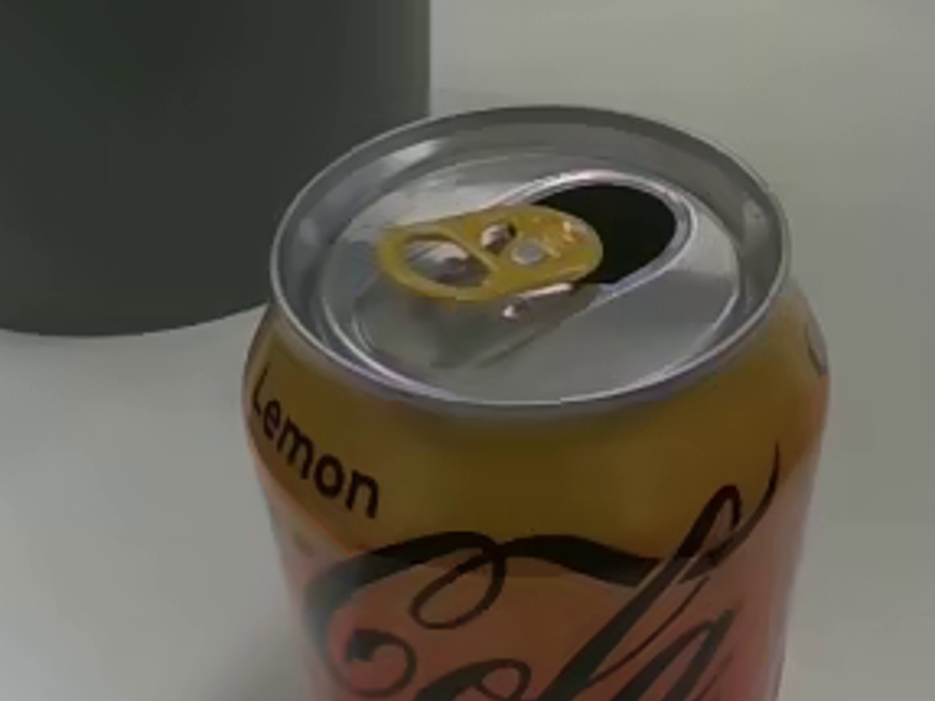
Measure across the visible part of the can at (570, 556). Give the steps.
Real size ≈ 6.1 cm
Endpoints: (267, 505), (790, 593)
Size in pixels = √((790 - 267)² + (593 - 505)²) = 530 px
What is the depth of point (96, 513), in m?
0.282
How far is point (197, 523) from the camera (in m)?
0.279
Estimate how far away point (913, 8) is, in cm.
44.2
